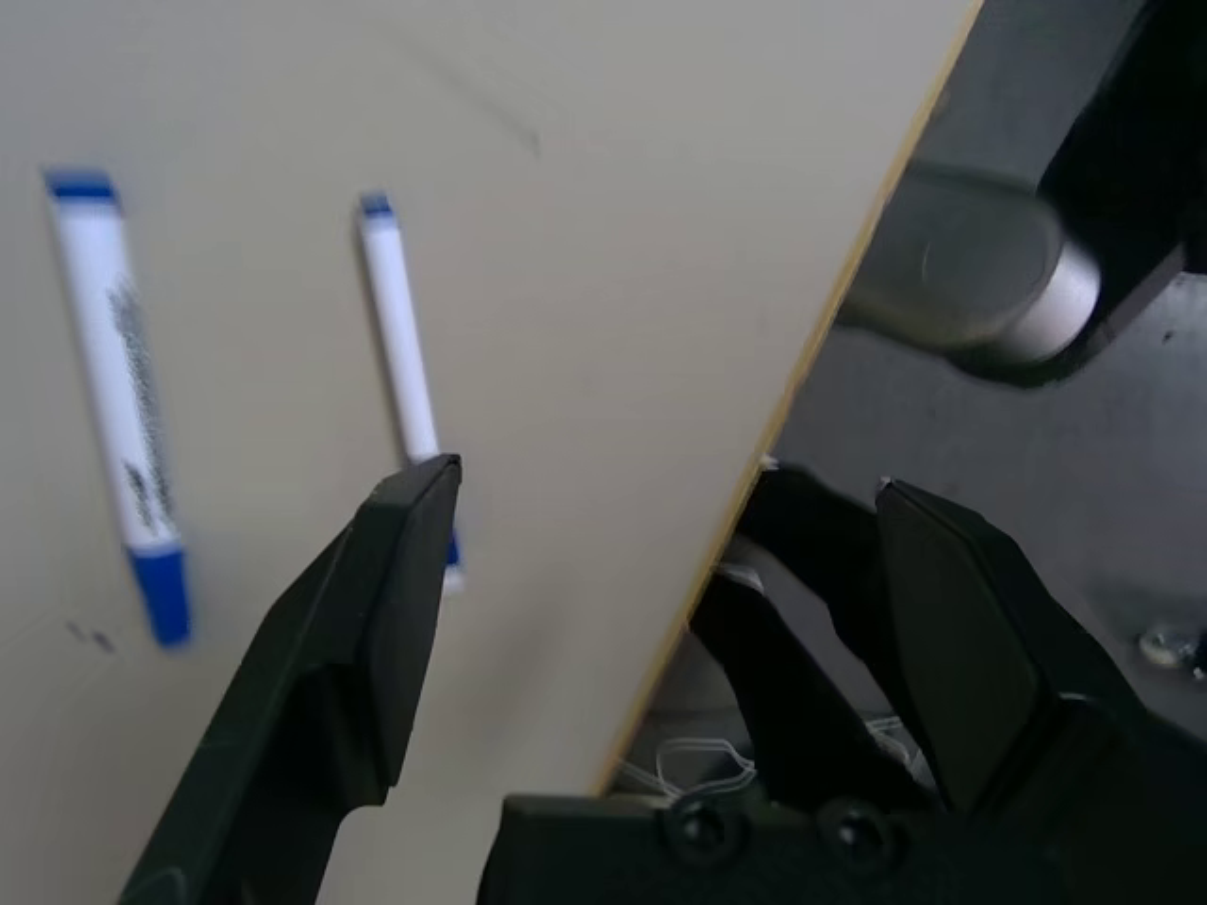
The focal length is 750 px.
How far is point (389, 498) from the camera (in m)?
0.105
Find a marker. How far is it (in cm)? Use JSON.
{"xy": [85, 206], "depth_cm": 18.9}
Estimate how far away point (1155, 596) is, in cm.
127.7
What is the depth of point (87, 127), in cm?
18.9
